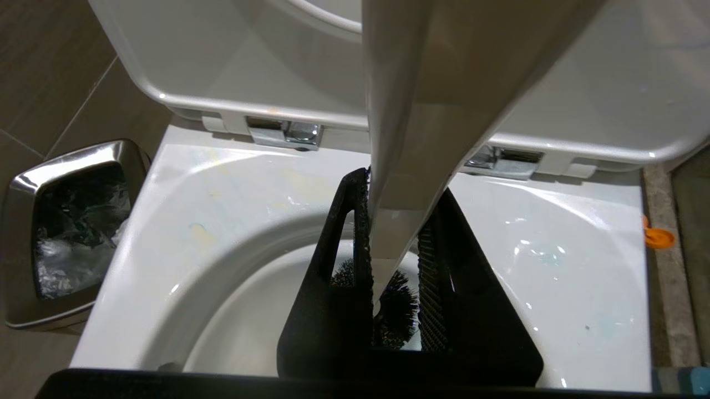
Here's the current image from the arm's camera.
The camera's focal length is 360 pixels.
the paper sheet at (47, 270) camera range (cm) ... No paper sheet in this image
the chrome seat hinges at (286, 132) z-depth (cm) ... 29.2
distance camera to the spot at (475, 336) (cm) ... 7.0
